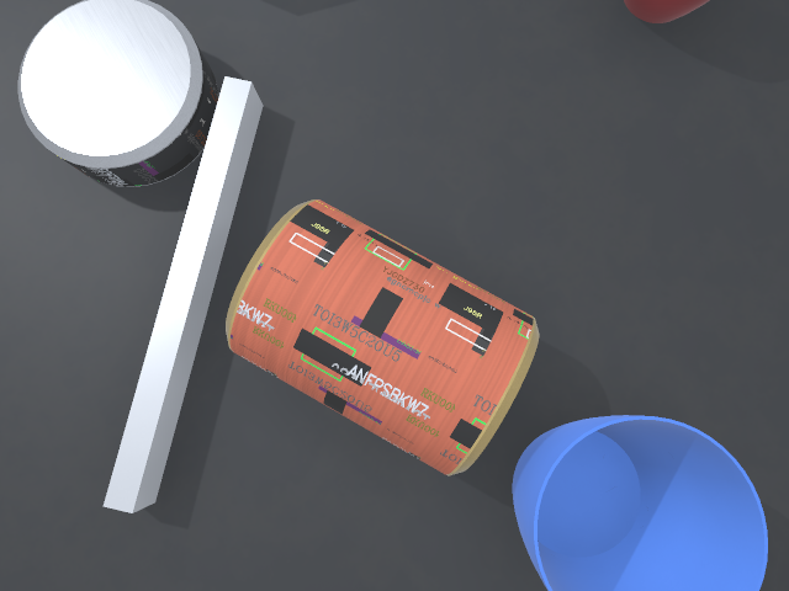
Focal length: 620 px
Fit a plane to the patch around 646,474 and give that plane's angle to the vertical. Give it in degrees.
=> 9°.
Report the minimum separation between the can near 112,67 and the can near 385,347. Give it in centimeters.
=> 7 cm.
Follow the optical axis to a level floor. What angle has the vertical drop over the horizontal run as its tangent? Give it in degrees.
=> 82°.
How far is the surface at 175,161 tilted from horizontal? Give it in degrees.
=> 90°.
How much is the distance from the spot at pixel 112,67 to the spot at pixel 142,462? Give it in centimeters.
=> 18 cm.
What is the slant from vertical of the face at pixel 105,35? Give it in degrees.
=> 90°.
